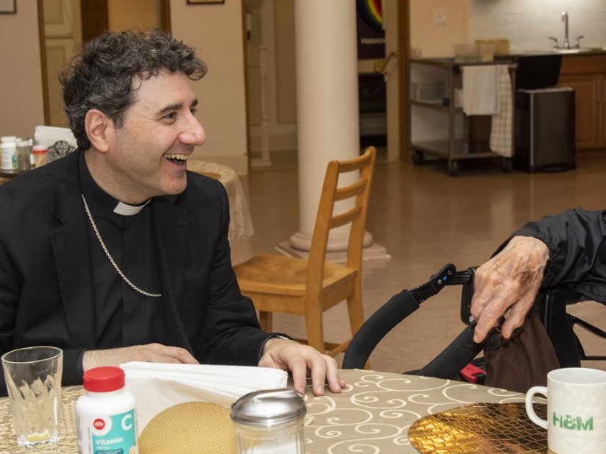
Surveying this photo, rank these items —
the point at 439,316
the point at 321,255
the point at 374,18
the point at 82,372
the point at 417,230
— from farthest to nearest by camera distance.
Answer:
1. the point at 374,18
2. the point at 417,230
3. the point at 439,316
4. the point at 321,255
5. the point at 82,372

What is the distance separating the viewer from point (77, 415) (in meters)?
1.30

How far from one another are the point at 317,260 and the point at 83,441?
8.16 feet

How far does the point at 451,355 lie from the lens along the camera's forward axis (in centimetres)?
205

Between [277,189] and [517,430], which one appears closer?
[517,430]

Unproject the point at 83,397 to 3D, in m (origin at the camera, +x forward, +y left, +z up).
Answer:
(1.32, 0.27, -0.21)

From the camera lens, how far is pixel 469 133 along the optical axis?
9877 mm

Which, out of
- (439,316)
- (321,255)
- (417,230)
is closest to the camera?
(321,255)

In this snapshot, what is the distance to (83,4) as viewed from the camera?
40.6 feet

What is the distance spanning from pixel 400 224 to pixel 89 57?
211 inches

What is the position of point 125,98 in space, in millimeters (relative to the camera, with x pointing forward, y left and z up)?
(2065, 341, 247)

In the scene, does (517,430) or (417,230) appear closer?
(517,430)

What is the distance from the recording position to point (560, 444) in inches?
55.5

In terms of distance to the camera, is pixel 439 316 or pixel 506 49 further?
pixel 506 49

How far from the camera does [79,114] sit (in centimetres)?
210

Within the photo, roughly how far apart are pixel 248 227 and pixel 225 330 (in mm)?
2124

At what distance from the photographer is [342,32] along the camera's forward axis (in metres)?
6.13

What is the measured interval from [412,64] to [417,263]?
4.28 meters

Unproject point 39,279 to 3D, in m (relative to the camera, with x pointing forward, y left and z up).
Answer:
(2.03, 0.49, -0.10)

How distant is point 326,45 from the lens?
6123mm

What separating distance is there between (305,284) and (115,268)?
182 centimetres

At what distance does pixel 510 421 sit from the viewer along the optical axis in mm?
1554

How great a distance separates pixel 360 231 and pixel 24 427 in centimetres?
257
